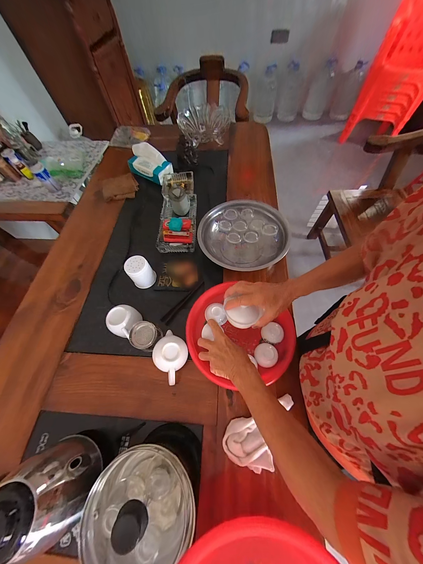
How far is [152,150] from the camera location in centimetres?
73.4

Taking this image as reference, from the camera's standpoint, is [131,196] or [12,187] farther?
[12,187]

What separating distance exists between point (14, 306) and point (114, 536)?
4.121 feet

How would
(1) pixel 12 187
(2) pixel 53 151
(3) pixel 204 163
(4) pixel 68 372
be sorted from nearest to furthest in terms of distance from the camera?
(4) pixel 68 372 < (3) pixel 204 163 < (1) pixel 12 187 < (2) pixel 53 151

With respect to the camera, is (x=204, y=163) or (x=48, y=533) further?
(x=204, y=163)

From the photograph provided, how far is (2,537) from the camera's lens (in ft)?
0.786

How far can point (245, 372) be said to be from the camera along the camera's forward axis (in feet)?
1.112

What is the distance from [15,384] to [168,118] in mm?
1584

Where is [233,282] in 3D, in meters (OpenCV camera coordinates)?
(0.059, 0.002, 0.515)

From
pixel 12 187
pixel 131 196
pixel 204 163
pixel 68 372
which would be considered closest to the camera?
pixel 68 372

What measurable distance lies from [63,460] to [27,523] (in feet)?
0.246

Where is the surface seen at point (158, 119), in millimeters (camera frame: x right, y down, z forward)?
(-348, -1063, 1235)

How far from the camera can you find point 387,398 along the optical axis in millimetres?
198

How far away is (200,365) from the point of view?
42.0 centimetres

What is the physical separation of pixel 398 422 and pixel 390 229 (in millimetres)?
258

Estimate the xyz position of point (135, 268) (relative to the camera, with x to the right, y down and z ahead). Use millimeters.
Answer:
(-204, -36, 510)

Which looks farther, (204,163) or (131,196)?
(204,163)

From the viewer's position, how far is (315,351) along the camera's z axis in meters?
0.370

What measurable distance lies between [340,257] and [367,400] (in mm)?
261

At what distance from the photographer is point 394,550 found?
0.142 meters

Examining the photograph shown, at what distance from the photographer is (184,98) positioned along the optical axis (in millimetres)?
1902

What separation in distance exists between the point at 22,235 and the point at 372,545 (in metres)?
1.979

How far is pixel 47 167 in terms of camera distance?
105.4cm
